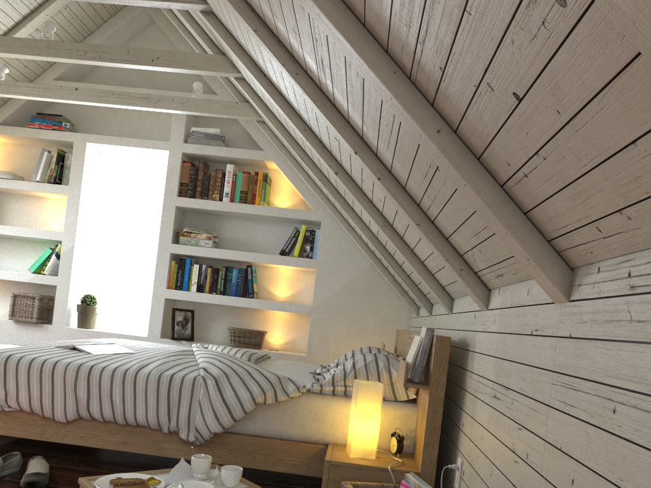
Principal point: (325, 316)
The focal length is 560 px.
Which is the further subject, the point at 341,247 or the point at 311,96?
the point at 341,247

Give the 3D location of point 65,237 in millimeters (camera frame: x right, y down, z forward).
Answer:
(-1851, -561, 3985)

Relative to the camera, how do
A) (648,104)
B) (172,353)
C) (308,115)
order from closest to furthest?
1. (648,104)
2. (308,115)
3. (172,353)

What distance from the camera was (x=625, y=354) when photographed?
73 centimetres

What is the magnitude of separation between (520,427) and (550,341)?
0.22 m

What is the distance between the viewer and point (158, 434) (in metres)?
2.09

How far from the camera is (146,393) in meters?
2.02

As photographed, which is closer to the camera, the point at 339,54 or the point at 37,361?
the point at 339,54

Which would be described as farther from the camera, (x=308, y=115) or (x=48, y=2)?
(x=48, y=2)

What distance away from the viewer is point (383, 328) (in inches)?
151

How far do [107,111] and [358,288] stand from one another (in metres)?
2.32

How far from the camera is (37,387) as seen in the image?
80.6 inches

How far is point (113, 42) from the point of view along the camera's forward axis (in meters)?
4.08

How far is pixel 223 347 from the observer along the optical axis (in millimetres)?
3049

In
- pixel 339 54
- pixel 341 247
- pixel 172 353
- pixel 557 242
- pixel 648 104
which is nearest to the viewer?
pixel 648 104

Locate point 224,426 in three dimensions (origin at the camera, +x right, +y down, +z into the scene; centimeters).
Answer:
(-35, 38, 193)

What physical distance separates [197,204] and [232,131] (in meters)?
0.65

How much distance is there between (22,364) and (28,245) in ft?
8.29

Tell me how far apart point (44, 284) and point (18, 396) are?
7.95 feet

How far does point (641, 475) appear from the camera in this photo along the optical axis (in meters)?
0.65

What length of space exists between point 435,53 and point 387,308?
3.05 metres

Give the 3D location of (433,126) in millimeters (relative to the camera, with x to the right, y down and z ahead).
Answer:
(186, -328, 963)

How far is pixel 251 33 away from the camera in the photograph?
164cm
